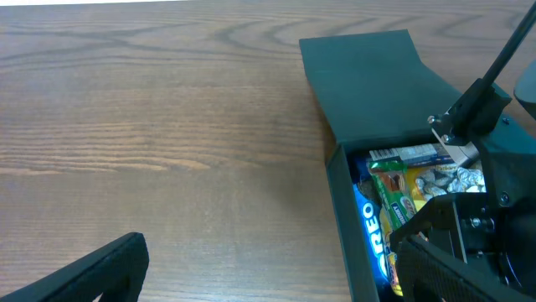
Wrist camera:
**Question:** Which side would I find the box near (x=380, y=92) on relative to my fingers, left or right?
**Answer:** right

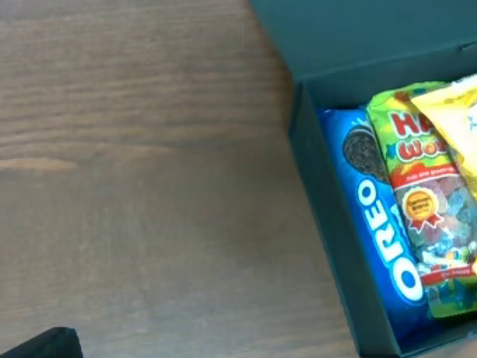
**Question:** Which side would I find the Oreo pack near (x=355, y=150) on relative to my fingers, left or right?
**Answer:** right

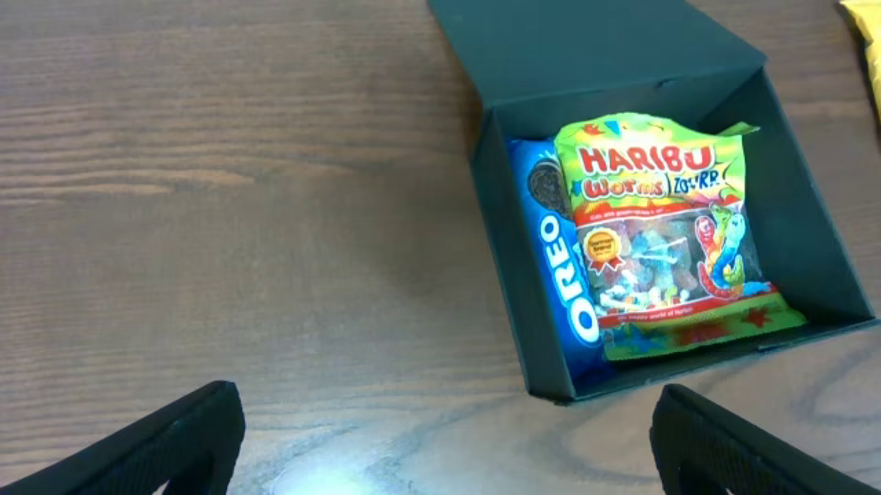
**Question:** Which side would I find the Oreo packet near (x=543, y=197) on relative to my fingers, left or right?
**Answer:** right

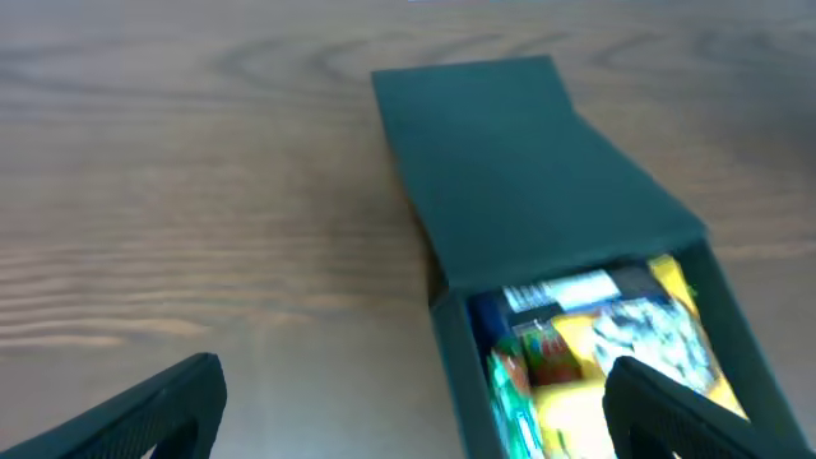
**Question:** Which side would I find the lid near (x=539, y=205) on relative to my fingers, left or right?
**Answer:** right

